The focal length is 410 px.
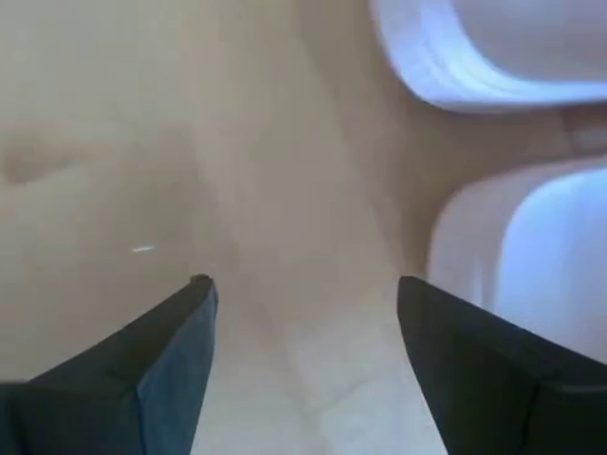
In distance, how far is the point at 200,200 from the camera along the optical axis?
0.126 m

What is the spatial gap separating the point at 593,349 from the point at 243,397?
0.430 ft

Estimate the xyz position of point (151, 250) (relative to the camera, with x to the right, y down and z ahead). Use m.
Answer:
(-0.046, 0.007, 0.121)

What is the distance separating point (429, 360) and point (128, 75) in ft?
0.364

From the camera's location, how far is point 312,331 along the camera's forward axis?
141 mm

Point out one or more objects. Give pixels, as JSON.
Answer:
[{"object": "pink slides", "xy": [559, 240]}]

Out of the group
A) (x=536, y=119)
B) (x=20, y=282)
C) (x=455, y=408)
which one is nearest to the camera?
(x=455, y=408)

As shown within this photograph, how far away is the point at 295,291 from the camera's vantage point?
0.454ft

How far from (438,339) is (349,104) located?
0.287 ft

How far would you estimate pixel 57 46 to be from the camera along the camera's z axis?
110 millimetres

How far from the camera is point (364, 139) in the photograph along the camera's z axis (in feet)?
0.481

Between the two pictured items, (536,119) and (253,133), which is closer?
(253,133)

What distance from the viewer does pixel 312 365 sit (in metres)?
0.141

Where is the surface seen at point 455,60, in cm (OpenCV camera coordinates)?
(4.3, -4.7, 11.9)

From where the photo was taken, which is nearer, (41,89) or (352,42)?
(41,89)

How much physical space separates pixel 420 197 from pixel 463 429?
9.1 centimetres

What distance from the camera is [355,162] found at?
146 mm

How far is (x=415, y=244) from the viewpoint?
15.5 centimetres
